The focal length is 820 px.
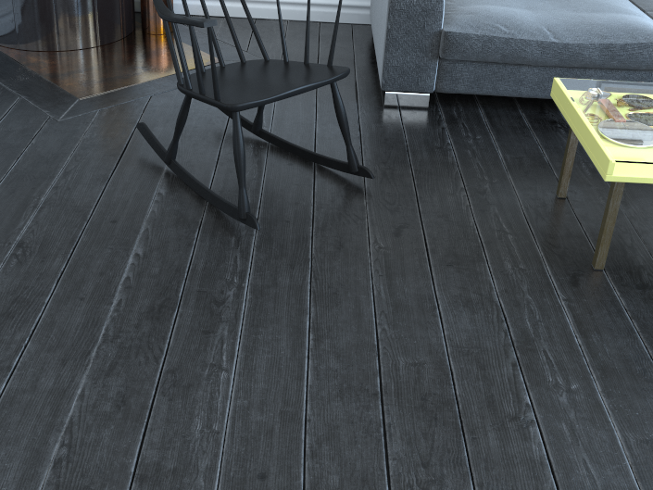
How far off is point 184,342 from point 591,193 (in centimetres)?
155

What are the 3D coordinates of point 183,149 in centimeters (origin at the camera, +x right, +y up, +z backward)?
(-52, 35, -295)

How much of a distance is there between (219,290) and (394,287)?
486 millimetres

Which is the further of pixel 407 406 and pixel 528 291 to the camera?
pixel 528 291

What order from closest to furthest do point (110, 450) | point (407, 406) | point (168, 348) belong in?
point (110, 450), point (407, 406), point (168, 348)

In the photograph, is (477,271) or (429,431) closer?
(429,431)

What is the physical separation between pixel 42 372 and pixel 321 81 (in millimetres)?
1196

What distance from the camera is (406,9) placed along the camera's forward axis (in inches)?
123

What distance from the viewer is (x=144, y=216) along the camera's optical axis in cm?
255

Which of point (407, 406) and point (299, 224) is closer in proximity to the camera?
point (407, 406)

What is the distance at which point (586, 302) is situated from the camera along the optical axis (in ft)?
7.58

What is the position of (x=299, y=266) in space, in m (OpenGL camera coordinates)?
(-0.08, -0.06, -2.37)

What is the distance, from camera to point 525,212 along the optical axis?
2.71m

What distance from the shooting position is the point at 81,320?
6.94 feet

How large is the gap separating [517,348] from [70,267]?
1230mm

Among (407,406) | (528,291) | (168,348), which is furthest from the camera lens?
(528,291)

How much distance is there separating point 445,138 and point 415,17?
497 millimetres

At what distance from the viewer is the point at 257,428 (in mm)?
1847

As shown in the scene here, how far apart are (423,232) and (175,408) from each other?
1.04m

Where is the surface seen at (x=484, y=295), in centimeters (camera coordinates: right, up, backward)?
(44, -14, -231)

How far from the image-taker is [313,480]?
1740mm

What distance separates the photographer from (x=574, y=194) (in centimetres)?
283

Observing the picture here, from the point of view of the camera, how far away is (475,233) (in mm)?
2579
